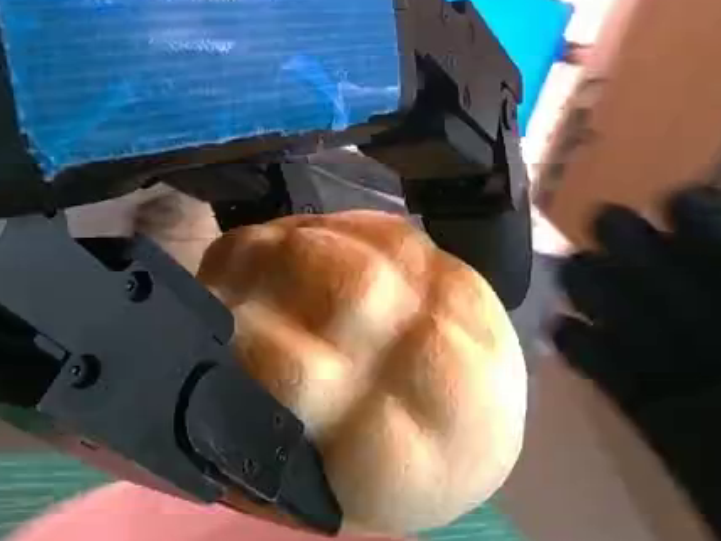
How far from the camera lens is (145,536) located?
28.6 centimetres

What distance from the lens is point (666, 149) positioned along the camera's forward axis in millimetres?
2916

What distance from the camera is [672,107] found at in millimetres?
2882

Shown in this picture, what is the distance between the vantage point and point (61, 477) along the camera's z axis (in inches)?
16.10

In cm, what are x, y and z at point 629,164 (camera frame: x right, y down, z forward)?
(130.1, -51.2, 309.2)

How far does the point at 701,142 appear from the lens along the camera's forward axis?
2.767 metres

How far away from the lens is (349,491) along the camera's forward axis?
111mm

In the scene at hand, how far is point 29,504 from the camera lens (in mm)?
383

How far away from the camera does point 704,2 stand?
2750 millimetres

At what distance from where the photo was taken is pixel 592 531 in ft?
5.949

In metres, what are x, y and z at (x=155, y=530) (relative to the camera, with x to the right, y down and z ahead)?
(-0.085, 0.108, 0.288)
